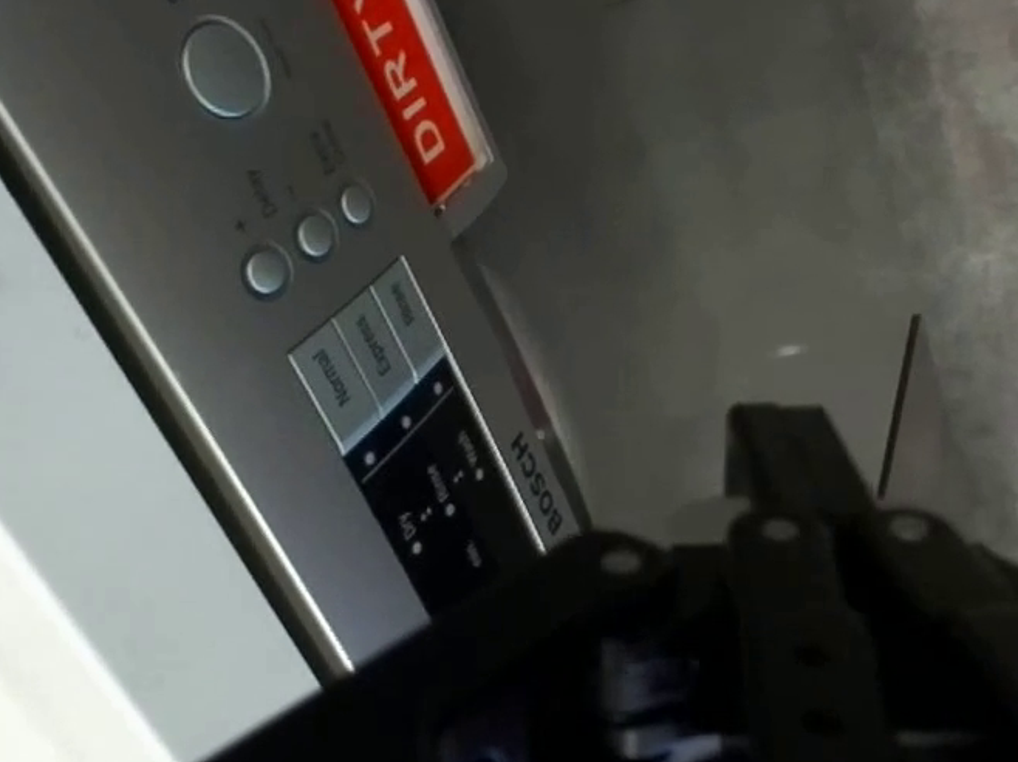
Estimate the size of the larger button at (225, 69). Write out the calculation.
True size: about 2.1 cm
Edge pixels: (201, 21), (248, 115)
Apparent size = sqrt((248 - 201)^2 + (115 - 21)^2) = 105 px
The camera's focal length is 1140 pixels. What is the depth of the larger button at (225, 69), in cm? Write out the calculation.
Distance from the camera = focal length * true size / apparent size = 1140 * 2.1 / 105 = 22.8 cm
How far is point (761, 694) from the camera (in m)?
0.093
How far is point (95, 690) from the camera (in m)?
0.214
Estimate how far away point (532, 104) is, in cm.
100.0
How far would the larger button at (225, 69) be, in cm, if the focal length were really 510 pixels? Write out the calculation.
Distance from the camera = focal length * true size / apparent size = 510 * 2.1 / 105 = 10.2 cm
